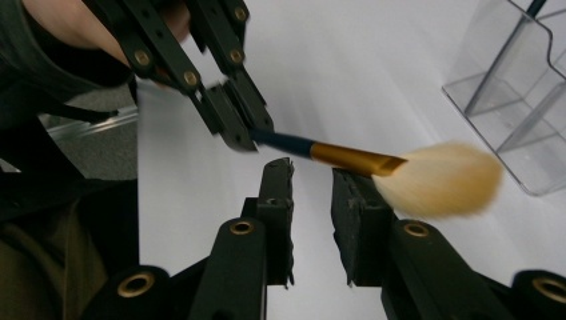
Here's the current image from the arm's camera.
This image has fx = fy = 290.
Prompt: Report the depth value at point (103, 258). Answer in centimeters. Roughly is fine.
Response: Approx. 35 cm

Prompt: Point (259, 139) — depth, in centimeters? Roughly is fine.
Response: Approx. 14 cm

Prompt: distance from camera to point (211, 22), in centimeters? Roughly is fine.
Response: Approx. 15 cm

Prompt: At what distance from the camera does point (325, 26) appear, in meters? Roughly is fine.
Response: Approx. 0.36 m

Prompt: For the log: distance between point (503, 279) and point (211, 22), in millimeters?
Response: Approx. 245 mm

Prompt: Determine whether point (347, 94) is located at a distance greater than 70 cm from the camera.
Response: No

